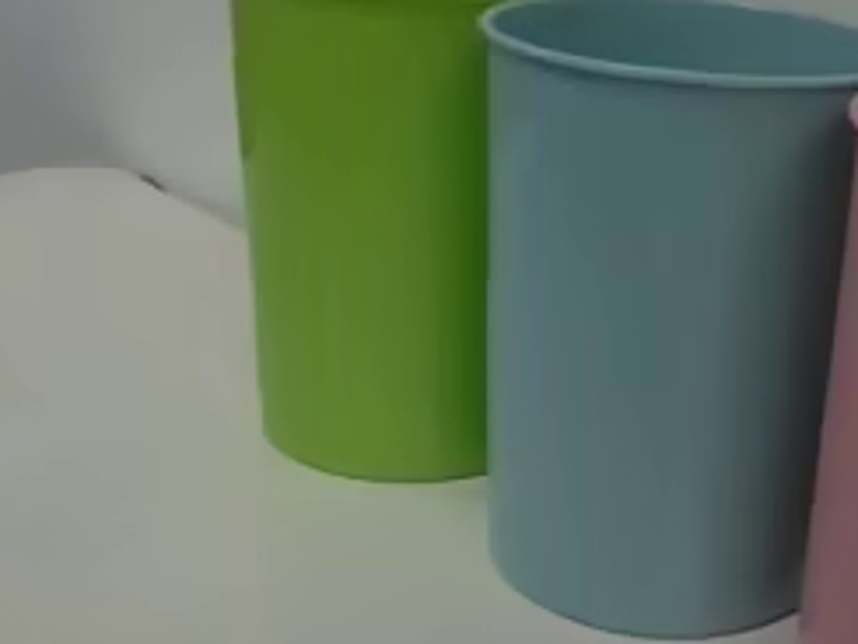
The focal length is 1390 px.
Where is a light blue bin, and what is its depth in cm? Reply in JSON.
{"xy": [667, 236], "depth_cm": 46.7}
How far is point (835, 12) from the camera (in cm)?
57.1
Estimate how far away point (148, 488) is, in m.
0.630
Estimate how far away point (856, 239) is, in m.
0.418
